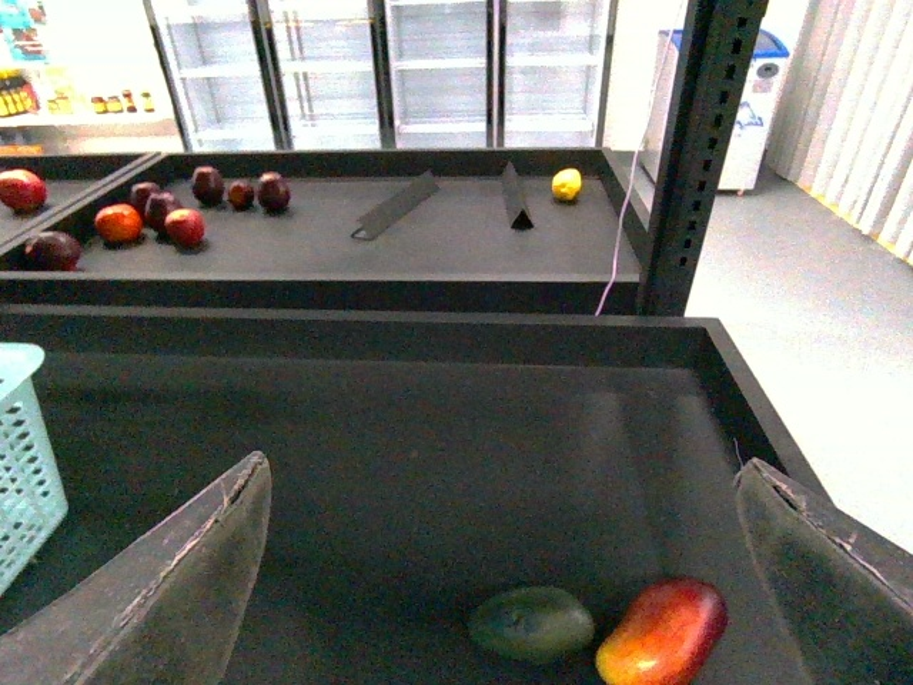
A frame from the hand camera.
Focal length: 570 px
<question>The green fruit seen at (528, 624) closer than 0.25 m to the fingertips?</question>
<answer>No.</answer>
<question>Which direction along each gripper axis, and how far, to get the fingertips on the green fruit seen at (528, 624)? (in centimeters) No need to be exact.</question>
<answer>5 cm right, 35 cm down, 21 cm forward.</answer>
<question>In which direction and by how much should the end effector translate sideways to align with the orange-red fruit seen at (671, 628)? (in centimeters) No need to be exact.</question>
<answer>16 cm right.</answer>
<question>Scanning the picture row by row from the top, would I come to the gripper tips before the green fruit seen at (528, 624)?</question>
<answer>Yes.</answer>
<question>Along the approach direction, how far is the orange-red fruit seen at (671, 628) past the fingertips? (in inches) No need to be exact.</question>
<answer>8 in.</answer>
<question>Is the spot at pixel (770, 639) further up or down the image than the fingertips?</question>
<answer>Down.</answer>
